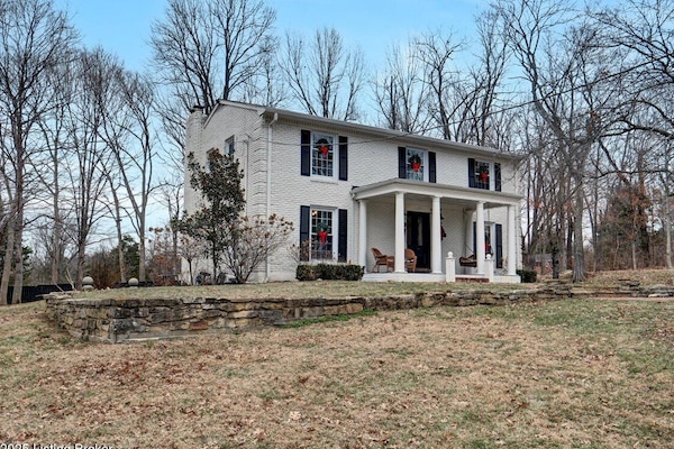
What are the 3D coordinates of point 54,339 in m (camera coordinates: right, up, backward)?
(-4.47, -1.83, -8.68)

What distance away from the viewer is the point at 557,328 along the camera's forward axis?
8.41 metres

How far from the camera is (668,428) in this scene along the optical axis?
4.58 m

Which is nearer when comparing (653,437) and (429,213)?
(653,437)

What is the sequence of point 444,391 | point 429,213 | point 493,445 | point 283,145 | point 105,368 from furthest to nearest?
1. point 429,213
2. point 283,145
3. point 105,368
4. point 444,391
5. point 493,445

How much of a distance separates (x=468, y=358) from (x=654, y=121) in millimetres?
4638

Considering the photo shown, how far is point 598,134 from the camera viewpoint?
7561 mm

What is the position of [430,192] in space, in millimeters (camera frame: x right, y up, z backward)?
(2769, 943, -16031)

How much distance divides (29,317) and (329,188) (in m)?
8.38

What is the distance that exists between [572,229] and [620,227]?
3.63 meters

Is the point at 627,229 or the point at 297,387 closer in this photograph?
the point at 297,387

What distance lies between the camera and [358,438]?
14.8 feet

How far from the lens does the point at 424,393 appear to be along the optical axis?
552 cm

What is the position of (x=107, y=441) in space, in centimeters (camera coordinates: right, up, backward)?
(-192, -182, -456)

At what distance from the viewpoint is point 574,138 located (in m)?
7.62

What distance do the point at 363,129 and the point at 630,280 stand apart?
991 centimetres

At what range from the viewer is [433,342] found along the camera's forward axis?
7542 millimetres

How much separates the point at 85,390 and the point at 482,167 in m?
16.3

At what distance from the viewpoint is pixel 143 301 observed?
26.8ft

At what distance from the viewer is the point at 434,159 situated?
1833 centimetres

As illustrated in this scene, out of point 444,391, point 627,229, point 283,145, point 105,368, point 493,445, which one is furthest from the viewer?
point 627,229

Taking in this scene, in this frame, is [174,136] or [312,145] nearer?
[312,145]

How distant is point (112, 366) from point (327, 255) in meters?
9.48
